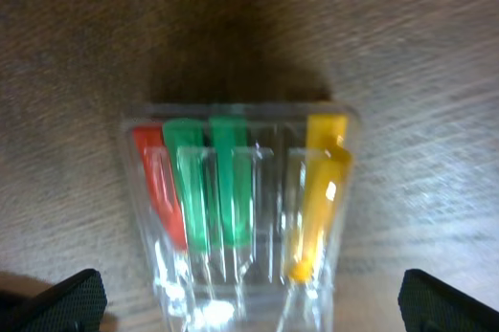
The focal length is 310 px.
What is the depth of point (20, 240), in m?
0.141
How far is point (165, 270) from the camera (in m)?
0.146
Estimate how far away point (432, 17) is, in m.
0.093
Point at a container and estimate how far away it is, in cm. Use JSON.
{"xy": [238, 167], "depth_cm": 11.0}
